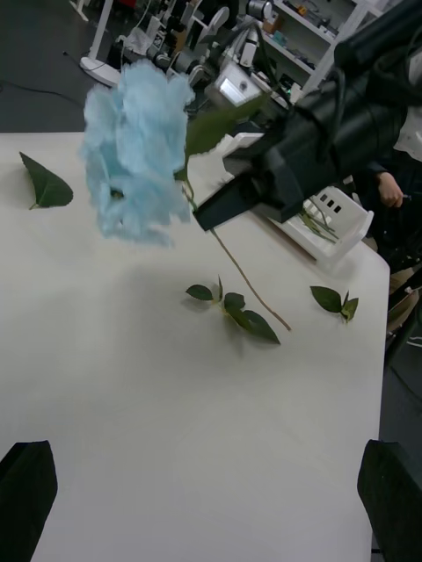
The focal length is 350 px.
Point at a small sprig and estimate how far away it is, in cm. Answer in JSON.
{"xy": [327, 299], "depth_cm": 67.6}
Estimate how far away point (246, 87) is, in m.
0.29
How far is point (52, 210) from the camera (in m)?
0.47
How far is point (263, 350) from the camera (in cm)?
49.1
